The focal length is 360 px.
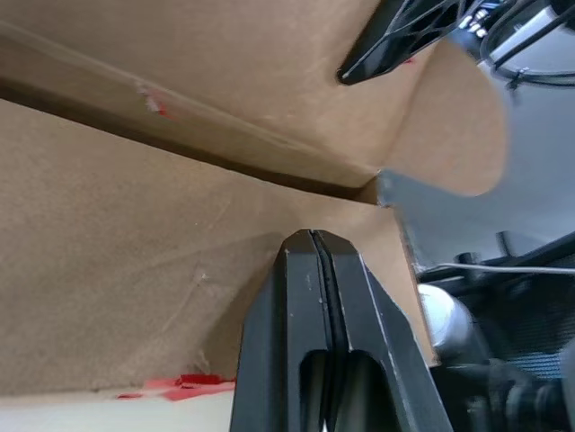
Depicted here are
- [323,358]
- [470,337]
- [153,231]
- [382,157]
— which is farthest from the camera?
[470,337]

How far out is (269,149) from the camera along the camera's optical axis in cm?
10.9

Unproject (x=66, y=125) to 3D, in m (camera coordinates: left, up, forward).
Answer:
(0.049, 0.021, 0.079)

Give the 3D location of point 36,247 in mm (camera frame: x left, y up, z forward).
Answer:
(49, -6, 69)

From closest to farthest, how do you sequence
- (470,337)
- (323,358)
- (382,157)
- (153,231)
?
(323,358) → (153,231) → (382,157) → (470,337)

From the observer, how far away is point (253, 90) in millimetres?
93

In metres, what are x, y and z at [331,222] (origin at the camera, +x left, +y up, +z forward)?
(-0.014, -0.002, 0.112)

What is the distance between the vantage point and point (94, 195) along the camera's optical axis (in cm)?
7.8

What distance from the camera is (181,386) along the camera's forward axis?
2.80 inches

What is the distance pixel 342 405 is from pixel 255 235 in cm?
4.7

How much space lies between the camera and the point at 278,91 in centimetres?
9.6

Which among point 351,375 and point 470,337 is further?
point 470,337

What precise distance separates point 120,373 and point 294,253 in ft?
0.133

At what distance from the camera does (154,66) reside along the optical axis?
82mm

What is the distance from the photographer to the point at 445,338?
38.8 cm

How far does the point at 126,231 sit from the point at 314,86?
6.3 centimetres

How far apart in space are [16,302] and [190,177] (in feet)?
0.146

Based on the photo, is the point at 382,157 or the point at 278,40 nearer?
the point at 278,40

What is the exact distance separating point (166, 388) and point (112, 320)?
0.056 feet

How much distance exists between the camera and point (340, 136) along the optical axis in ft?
0.374

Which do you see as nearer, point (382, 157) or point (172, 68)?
point (172, 68)

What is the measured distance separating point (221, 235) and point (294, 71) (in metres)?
0.047

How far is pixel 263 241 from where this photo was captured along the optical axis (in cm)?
9.7
